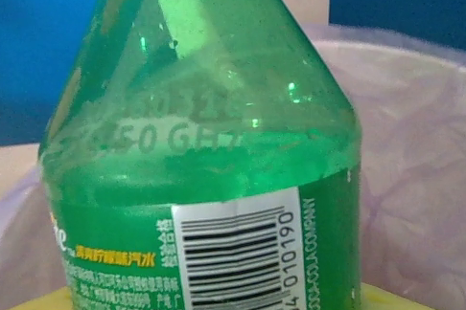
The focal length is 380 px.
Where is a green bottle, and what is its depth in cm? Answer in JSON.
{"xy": [200, 149], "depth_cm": 5.3}
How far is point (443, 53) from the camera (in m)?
0.172
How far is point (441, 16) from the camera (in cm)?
27.4
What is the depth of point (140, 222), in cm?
5.1
